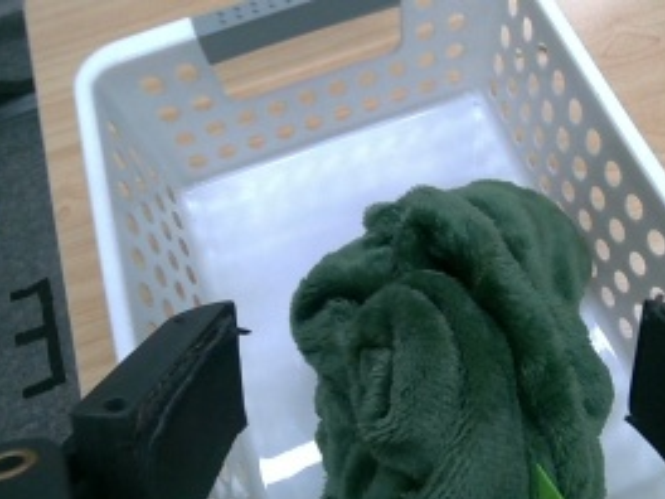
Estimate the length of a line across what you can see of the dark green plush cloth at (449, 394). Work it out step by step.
Actual span ≈ 9.8 cm
Opposite edges: (315, 407), (609, 379)
Span in pixels = √((609 - 315)² + (407 - 379)²) = 295 px
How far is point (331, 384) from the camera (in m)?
0.178
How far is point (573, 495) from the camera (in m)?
0.146
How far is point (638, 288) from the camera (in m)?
0.191
